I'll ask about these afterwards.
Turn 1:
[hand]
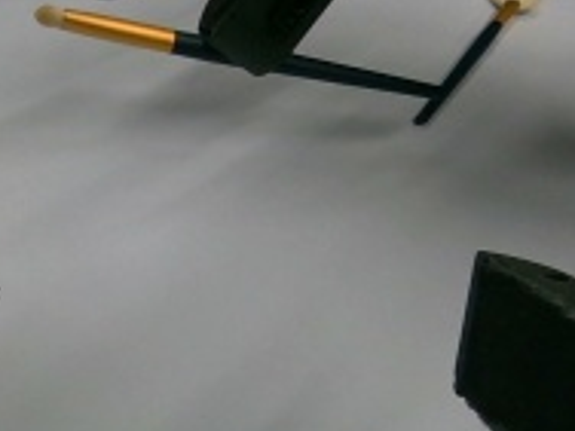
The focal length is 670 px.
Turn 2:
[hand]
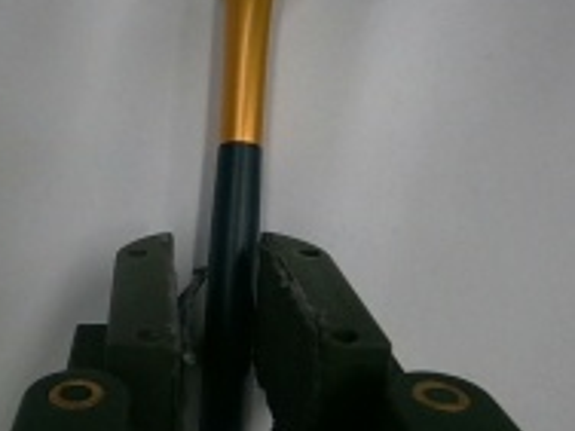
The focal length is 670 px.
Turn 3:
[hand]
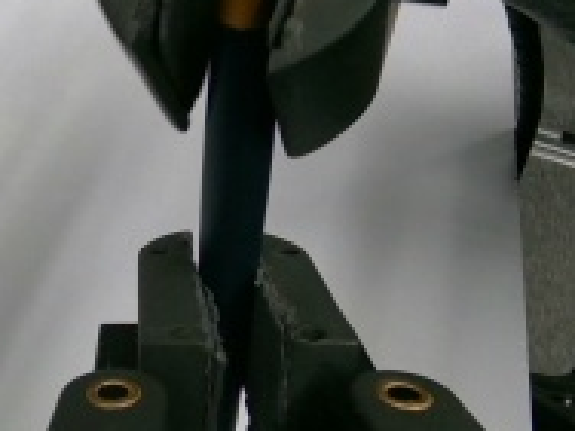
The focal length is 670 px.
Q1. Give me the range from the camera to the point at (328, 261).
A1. 284 millimeters

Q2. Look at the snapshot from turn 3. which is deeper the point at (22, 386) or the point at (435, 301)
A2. The point at (435, 301)

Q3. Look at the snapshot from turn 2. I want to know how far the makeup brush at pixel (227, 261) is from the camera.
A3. 98 millimeters

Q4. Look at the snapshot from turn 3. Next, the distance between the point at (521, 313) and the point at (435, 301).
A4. 36 millimeters

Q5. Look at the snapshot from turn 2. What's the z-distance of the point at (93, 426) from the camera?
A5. 57 millimeters

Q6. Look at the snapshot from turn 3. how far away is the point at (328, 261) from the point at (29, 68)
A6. 169 millimeters

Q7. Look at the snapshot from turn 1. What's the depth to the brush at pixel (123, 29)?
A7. 205 millimeters

